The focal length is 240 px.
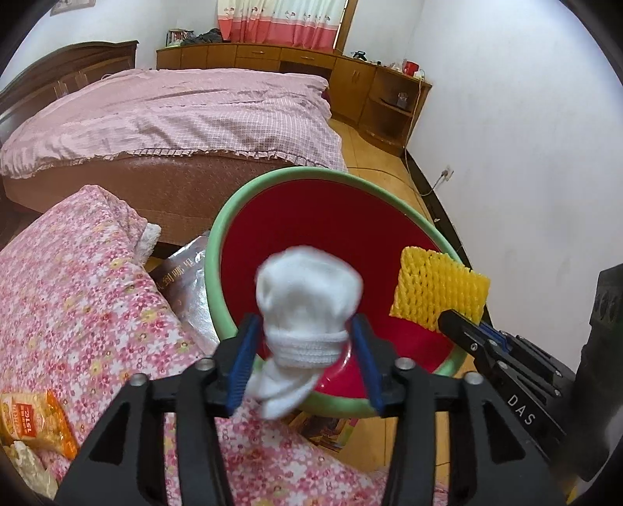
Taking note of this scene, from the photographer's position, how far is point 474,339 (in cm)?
11.9

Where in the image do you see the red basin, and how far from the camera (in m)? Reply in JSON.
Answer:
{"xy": [331, 218], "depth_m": 0.288}

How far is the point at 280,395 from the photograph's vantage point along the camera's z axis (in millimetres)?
105

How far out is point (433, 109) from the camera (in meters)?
1.436

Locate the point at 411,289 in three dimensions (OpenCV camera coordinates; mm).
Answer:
(76, 23, 164)

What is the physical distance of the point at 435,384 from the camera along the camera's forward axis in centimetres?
6.7

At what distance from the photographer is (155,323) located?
13.6 centimetres

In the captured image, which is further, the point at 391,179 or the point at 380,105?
the point at 380,105

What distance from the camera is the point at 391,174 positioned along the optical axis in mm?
1717

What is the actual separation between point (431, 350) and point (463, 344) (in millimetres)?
60

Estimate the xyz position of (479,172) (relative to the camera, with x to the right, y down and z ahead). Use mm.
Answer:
(914, -454, 983)

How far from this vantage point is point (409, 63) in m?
1.649

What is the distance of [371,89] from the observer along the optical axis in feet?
6.177

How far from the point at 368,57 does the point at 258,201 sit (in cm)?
308.9

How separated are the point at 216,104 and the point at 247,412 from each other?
85.8cm

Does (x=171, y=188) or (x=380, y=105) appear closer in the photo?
(x=171, y=188)

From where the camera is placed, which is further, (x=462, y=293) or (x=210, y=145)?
(x=210, y=145)

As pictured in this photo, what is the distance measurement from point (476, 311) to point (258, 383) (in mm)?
154
